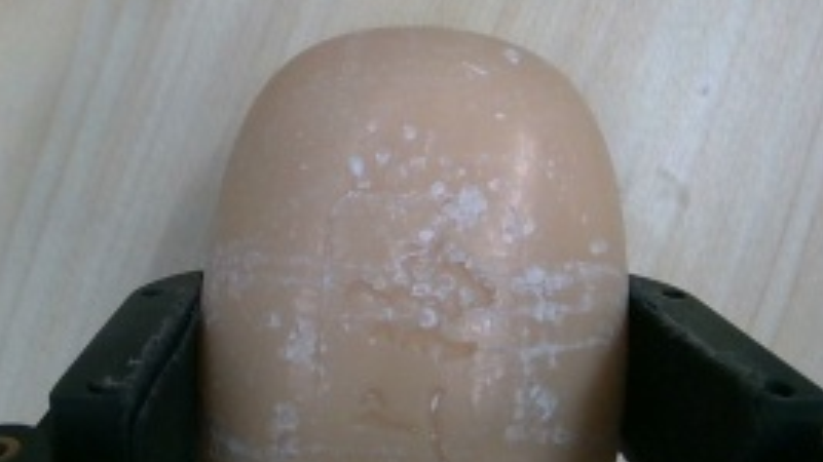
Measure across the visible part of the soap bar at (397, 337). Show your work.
Real size: about 5.1 cm
Edges: (204, 334), (623, 341)
Apparent size = sqrt((623 - 204)^2 + (341 - 334)^2) = 419 px
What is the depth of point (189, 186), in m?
0.131
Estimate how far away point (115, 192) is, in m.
0.131
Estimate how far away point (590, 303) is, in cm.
7.9
